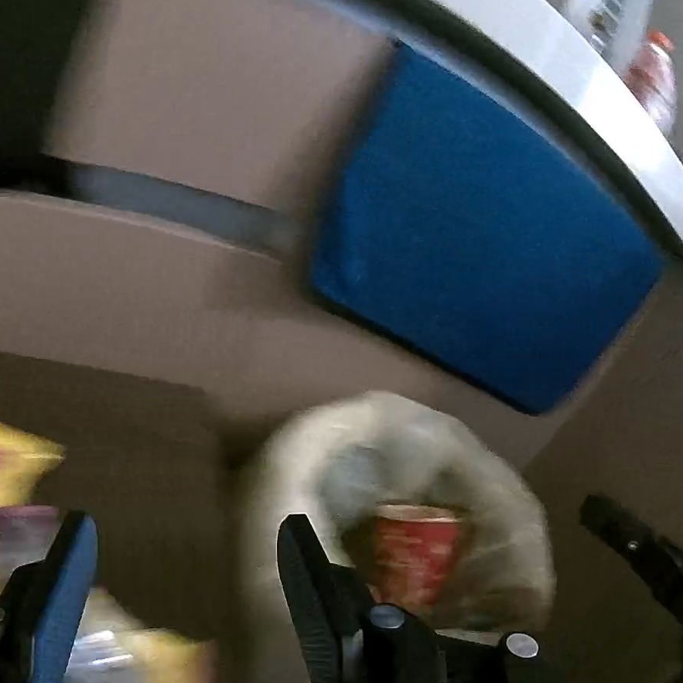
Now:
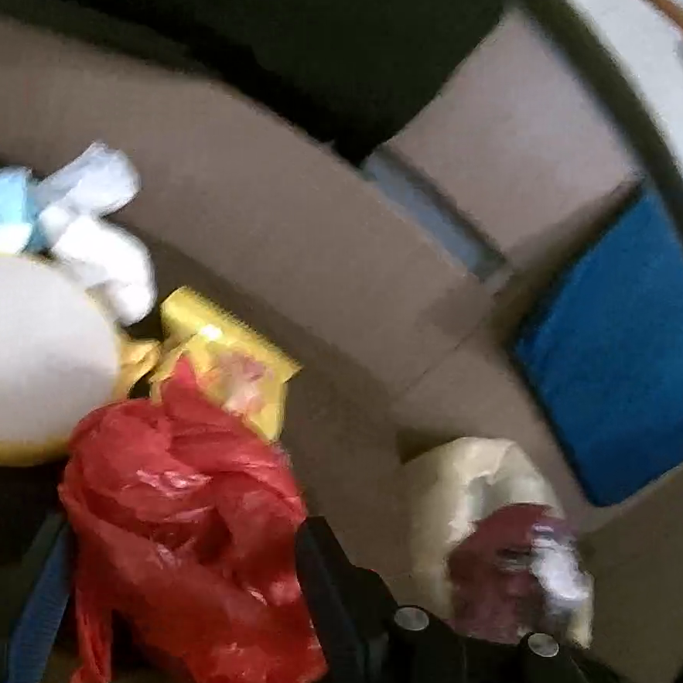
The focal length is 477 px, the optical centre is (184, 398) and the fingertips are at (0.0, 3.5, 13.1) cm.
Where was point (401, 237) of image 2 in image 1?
[139, 239]
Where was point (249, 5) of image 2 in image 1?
out of view
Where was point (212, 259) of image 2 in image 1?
out of view
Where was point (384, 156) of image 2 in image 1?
[86, 168]
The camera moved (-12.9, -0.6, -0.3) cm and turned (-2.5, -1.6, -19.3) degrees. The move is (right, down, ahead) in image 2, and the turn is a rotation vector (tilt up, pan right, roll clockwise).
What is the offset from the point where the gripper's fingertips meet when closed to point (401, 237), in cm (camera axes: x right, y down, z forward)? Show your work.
In image 1: (139, 239)
Lens distortion: too large to triangulate
Estimated depth ≈ 27.2 cm
Right of the camera ≈ 13.9 cm
Down from the camera ≈ -10.3 cm
From the fingertips = (right, down, depth) - fingertips = (13.9, -10.3, 27.2) - (0.0, 3.5, 13.1) = (13.9, -13.8, 14.1) cm
Between the fingers? no
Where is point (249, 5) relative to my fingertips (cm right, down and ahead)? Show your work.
In image 1: out of view, so can't triangulate
Estimated depth ≈ 18.0 cm
Right of the camera ≈ 3.3 cm
Down from the camera ≈ -20.1 cm
From the fingertips = (right, down, depth) - fingertips = (3.3, -20.1, 18.0) - (0.0, 3.5, 13.1) = (3.3, -23.6, 4.9) cm
Between the fingers? no
